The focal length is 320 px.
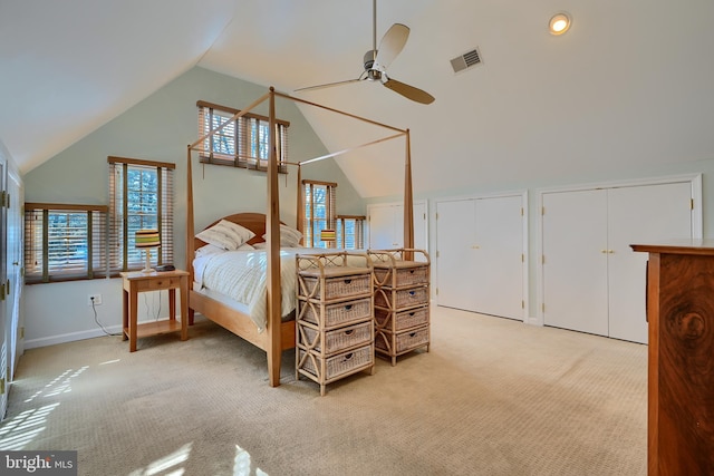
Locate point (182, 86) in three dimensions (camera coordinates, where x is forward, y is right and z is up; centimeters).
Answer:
(414, -224, 195)

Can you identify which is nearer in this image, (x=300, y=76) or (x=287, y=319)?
(x=287, y=319)

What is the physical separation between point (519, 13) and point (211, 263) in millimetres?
3763

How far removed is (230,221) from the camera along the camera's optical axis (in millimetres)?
4453

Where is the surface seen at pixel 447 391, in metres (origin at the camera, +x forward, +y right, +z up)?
(2.35, 0.66, -1.12)

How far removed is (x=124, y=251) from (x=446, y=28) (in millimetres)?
4247

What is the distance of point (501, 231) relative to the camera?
445 cm

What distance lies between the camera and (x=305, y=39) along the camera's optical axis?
360 cm

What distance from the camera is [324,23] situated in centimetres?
334

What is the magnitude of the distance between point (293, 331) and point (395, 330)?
890 millimetres

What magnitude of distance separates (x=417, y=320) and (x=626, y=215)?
256cm

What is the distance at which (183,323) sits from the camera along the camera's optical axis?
346 cm

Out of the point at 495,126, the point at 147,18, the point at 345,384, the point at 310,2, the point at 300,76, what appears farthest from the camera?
the point at 300,76

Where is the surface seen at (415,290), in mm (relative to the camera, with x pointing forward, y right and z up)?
(3057, 554, -496)

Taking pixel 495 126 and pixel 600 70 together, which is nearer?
pixel 600 70

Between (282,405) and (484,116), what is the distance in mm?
3596

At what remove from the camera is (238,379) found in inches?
101

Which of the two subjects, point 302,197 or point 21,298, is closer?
point 21,298

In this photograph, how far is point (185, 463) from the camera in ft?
5.32

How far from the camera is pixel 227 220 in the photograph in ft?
14.5

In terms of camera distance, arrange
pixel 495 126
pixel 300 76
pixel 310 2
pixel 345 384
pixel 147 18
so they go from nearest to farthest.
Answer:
pixel 147 18
pixel 345 384
pixel 310 2
pixel 495 126
pixel 300 76

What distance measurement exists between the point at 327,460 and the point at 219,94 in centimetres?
457

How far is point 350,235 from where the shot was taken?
20.5 ft
